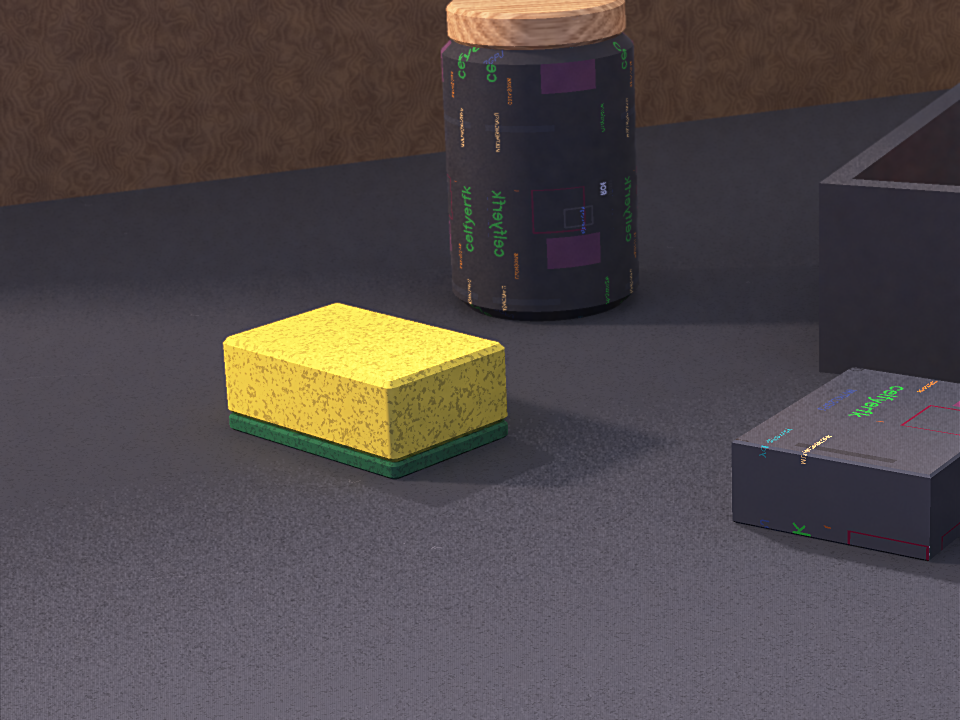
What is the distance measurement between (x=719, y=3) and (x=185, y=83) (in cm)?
31.5

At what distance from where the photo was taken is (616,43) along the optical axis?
96.9 cm

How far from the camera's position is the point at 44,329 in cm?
100.9

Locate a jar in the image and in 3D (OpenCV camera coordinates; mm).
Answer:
[540,157], at (25, -83, 961)

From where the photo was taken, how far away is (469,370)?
2.724 ft

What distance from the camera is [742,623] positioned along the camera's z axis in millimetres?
688

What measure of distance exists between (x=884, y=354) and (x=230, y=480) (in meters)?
0.26

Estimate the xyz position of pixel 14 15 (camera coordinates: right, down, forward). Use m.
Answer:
(-0.239, -0.177, 1.205)

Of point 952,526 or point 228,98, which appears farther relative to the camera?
point 228,98

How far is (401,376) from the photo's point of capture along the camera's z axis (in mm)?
810

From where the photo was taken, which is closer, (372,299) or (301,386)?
(301,386)

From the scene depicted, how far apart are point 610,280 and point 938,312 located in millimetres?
160

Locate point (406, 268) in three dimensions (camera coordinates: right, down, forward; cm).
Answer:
(-3.4, -4.2, 107.8)

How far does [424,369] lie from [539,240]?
17.0 cm

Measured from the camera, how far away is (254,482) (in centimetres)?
81.9

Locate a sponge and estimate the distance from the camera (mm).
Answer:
[367,389], 811 mm

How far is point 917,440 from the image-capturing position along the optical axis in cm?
74.7

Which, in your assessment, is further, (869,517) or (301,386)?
(301,386)

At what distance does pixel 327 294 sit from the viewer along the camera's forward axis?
104.2cm
